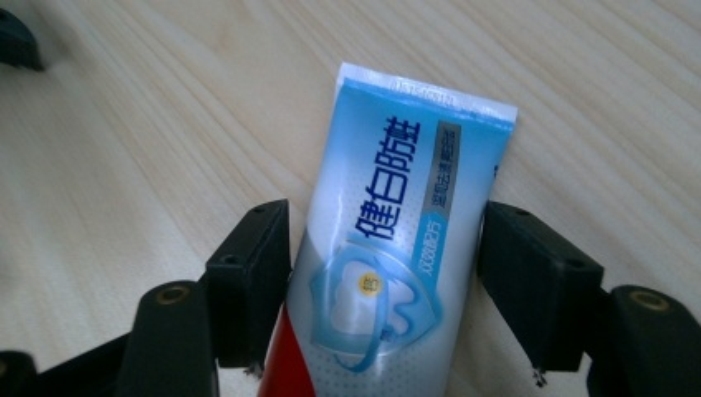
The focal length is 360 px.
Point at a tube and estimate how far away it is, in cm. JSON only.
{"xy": [369, 323], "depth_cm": 8.2}
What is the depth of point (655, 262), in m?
0.104
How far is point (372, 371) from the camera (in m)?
0.079
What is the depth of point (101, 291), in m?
0.116
